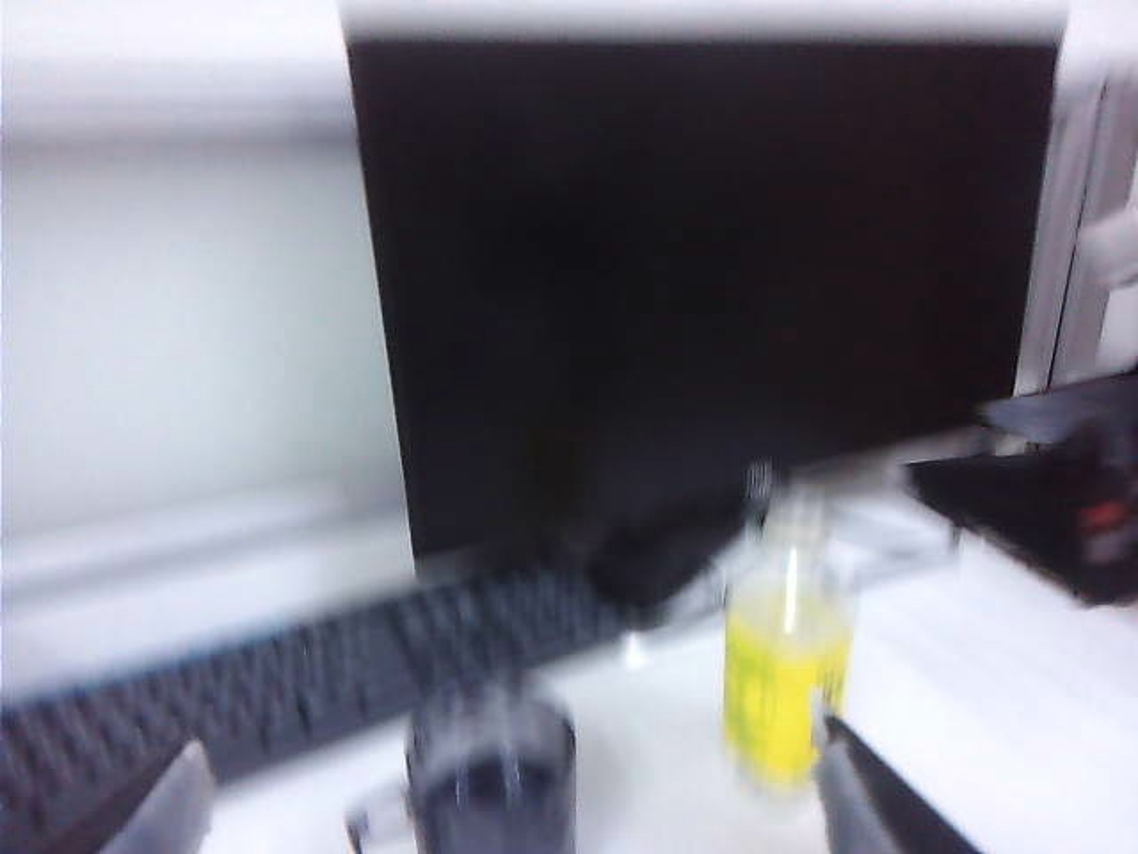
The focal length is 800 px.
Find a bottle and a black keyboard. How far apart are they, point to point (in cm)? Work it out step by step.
Bottle: pixel (788, 605), depth ≈ 41.8 cm
Black keyboard: pixel (267, 698), depth ≈ 51.0 cm
Offset across the image ≈ 31.5 cm
Depth offset = 51.0 - 41.8 = 9.2 cm
Total distance = sqrt(offset across the image^2 + depth offset^2) = sqrt(31.5^2 + 9.2^2) = 32.8 cm
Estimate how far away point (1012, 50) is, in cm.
59.3
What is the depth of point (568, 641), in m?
0.551
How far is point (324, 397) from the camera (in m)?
0.583
